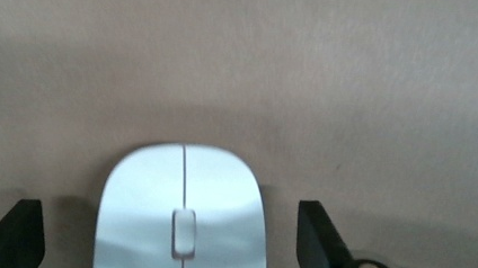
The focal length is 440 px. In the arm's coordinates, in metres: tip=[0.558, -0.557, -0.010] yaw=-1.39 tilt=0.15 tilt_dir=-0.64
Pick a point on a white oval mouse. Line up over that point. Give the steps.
White oval mouse: at (179, 253)
Spot straight below the gripper: (172, 249)
Error right in the image ≈ 0.001 m
Error up in the image ≈ 0.009 m
Image right, in the arm's axes = (cos(yaw), sin(yaw)) = (cos(-1.39), sin(-1.39)) = (0.180, -0.984)
Image up, in the arm's axes = (-sin(yaw), cos(yaw)) = (0.984, 0.180)
Move = error right × image right + error up × image up = 0.001 × (0.180, -0.984) + 0.009 × (0.984, 0.180) = (0.009, 0.001) m
Goal = tip + move = (0.558, -0.557) + (0.009, 0.001) = (0.567, -0.556) m
Distance to move = √(0.009² + 0.001²) = 0.009 m
Already lined up (within 0.02 m)? 0.009 < 0.02, so yes
